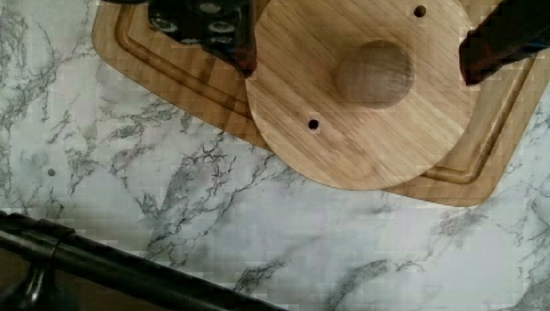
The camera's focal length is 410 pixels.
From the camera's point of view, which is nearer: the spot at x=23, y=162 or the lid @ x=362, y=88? The lid @ x=362, y=88
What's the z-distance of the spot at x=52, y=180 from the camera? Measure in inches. 12.8 in
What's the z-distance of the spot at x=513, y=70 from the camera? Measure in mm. 266 mm
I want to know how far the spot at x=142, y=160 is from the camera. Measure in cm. 31.3 cm
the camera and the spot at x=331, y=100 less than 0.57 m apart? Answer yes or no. Yes
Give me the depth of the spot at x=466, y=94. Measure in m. 0.235 m
